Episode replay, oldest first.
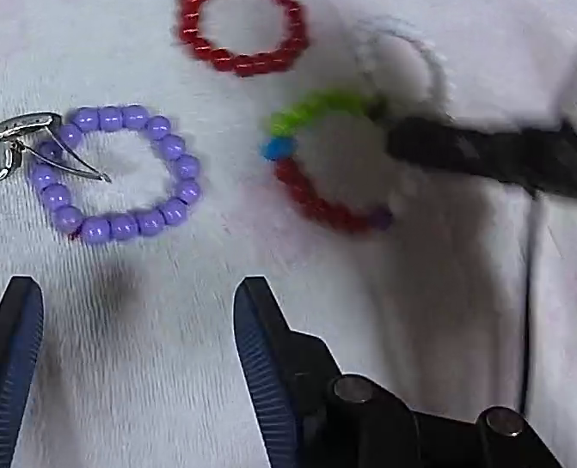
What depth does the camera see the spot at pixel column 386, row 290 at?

Approximately 0.211m.

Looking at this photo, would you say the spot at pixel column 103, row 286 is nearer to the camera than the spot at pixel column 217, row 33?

Yep.

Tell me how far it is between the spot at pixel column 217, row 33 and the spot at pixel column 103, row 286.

Approximately 0.121m.

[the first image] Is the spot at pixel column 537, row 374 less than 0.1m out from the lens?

Nope.

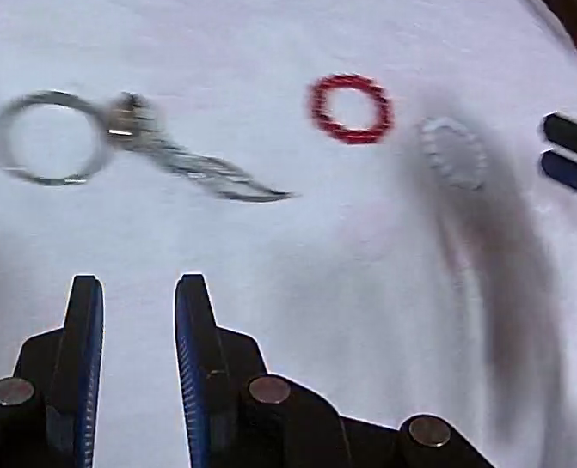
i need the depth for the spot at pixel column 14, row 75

Approximately 0.263m.

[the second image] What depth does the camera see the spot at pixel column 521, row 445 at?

Approximately 0.296m.

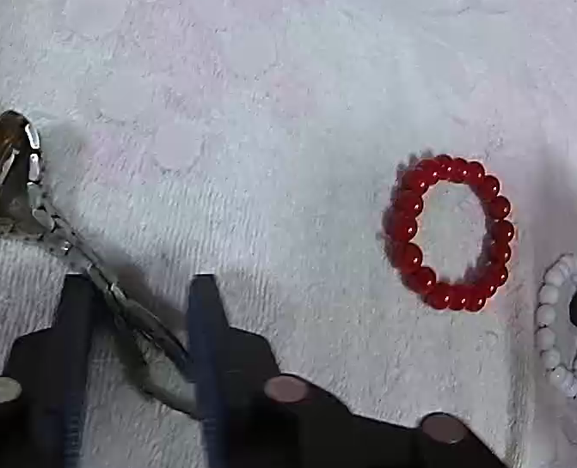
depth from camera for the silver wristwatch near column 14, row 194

Approximately 0.109m.

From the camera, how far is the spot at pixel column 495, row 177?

Approximately 0.214m.

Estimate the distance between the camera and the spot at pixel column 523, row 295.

Approximately 0.206m.

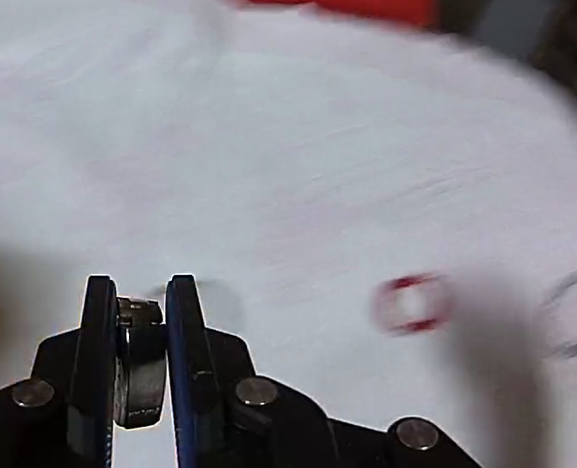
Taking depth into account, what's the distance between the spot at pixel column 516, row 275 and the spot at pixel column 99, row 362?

Approximately 0.517m.

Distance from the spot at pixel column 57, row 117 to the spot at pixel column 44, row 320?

Approximately 0.235m.

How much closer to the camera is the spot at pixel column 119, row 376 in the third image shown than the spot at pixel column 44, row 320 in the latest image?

0.243m.

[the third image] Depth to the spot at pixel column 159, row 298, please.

Approximately 0.128m.

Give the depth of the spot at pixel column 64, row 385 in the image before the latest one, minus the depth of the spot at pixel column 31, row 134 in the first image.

-0.092m.

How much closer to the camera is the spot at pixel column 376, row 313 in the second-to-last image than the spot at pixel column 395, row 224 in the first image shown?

0.063m.

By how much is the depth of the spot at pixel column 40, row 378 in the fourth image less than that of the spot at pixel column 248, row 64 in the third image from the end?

0.246m.

